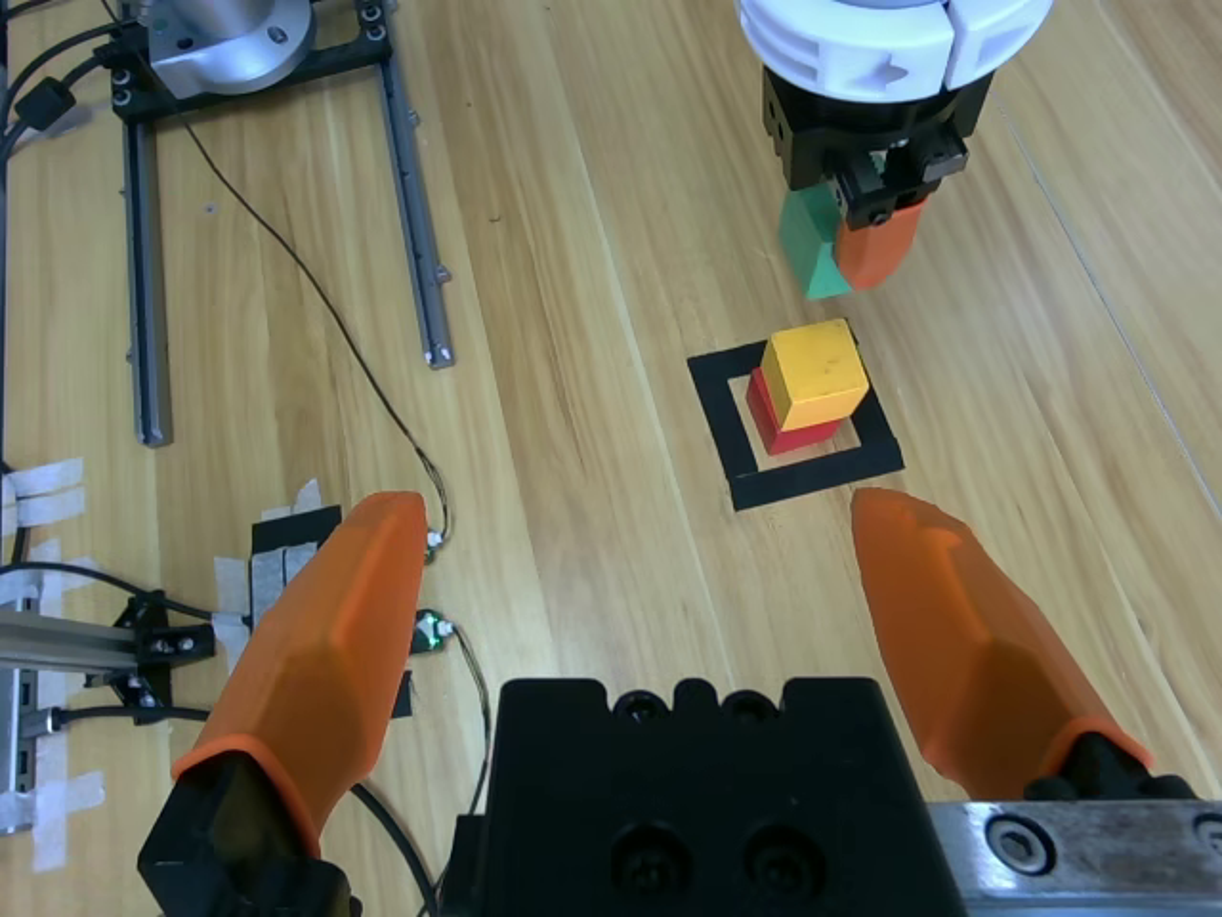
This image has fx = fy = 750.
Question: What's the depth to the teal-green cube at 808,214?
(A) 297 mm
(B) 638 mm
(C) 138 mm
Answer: (A)

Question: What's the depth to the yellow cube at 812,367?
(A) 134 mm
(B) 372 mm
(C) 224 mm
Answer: (B)

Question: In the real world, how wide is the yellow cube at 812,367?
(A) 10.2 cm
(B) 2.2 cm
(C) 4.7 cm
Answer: (C)

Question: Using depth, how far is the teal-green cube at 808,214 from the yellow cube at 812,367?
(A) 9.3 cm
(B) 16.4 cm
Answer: (A)

